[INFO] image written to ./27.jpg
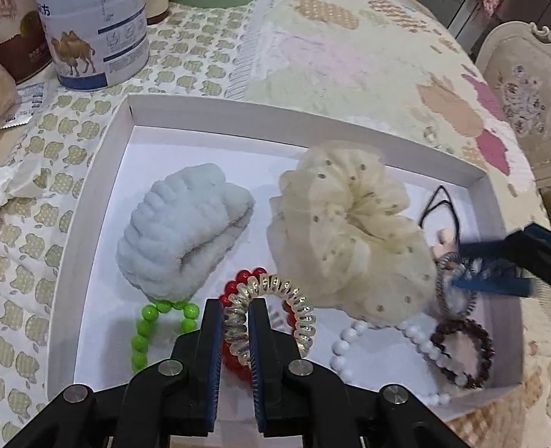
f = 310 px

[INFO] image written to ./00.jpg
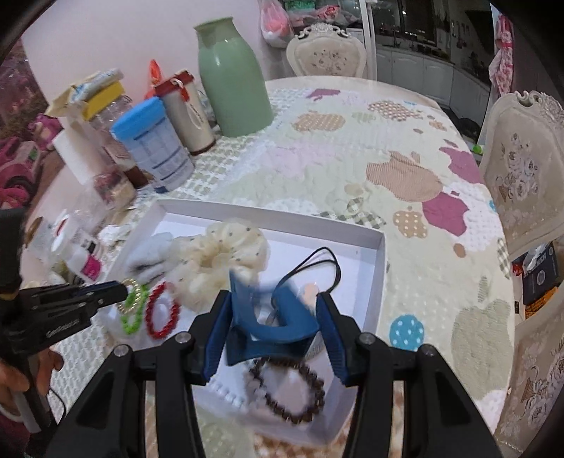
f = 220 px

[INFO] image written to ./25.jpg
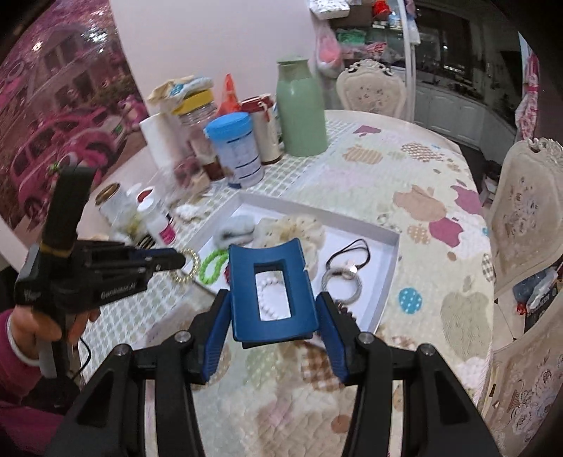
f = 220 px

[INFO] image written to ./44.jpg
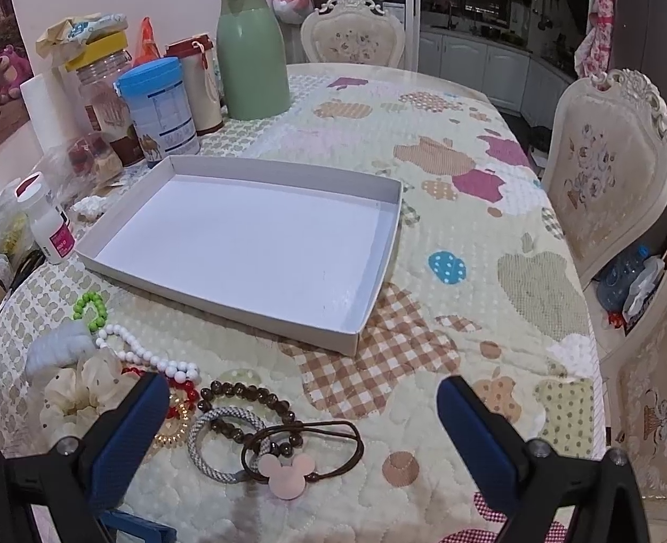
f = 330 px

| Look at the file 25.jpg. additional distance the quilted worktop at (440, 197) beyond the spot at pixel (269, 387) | 0.147 metres. |
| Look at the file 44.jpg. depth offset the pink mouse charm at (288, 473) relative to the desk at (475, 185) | -0.232 metres. |
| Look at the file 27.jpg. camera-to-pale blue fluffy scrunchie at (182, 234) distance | 0.144 metres. |
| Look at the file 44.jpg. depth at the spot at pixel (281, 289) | 0.293 metres. |
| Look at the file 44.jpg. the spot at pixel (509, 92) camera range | 2.576 metres. |
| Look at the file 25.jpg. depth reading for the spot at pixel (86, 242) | 0.162 metres. |
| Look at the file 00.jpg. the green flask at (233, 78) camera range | 0.331 metres. |
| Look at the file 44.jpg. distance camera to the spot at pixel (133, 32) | 0.516 metres. |
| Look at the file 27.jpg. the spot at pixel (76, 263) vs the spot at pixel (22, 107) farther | The spot at pixel (22, 107). |
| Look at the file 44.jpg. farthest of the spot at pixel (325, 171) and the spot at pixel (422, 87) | The spot at pixel (422, 87). |
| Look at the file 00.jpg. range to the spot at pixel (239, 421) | 0.153 metres. |
